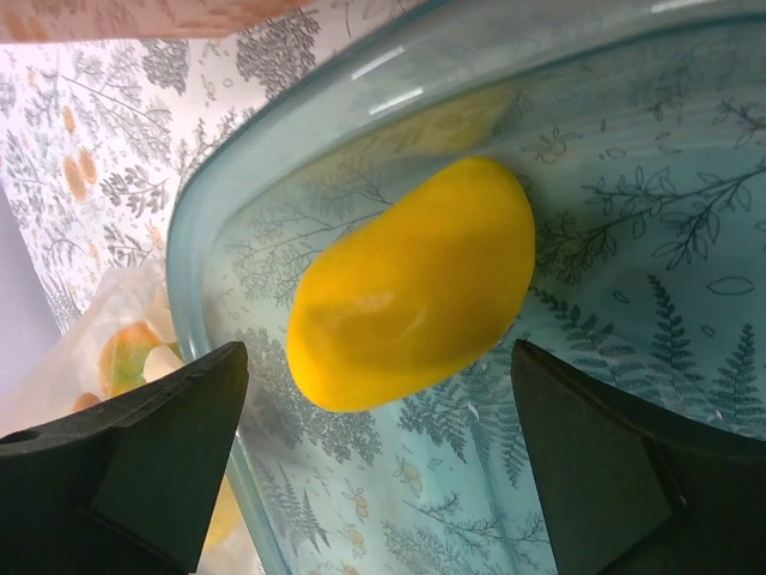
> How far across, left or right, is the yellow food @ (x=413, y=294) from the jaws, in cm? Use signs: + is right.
1.0
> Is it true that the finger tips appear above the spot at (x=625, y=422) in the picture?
yes
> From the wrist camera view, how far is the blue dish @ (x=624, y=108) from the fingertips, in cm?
10.3
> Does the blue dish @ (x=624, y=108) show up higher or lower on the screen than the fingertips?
higher
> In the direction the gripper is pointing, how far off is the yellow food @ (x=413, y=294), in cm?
0.7
